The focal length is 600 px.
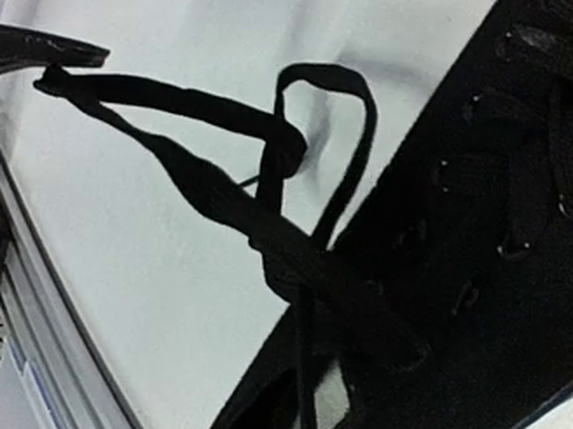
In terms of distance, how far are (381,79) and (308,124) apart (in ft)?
0.12

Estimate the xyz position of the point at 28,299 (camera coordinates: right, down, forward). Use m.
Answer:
(-0.193, 0.063, 0.421)

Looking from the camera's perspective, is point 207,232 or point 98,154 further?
point 98,154

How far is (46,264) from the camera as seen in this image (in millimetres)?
421

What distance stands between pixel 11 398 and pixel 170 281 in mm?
259

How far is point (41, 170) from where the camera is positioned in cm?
44.2

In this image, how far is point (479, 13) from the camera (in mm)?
177

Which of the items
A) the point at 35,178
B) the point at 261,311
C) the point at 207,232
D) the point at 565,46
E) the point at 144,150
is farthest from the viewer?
the point at 35,178

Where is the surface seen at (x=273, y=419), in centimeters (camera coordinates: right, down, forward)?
(-0.4, 5.3, 15.1)

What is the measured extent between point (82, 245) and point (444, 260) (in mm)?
301

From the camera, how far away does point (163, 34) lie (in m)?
0.32

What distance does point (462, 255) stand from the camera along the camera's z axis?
0.12 meters

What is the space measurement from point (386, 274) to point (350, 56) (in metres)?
0.11

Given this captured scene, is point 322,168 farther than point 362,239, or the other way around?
point 322,168

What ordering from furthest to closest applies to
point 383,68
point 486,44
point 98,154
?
1. point 98,154
2. point 383,68
3. point 486,44

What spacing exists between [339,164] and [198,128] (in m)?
0.09

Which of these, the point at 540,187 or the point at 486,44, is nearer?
the point at 540,187

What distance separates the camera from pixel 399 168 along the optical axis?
0.468 ft

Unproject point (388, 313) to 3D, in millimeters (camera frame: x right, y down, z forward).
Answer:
(20, 20, 119)

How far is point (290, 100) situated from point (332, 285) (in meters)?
0.14

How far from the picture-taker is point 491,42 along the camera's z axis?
131 millimetres

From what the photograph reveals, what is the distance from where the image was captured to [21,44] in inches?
6.14

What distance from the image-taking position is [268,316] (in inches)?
9.46
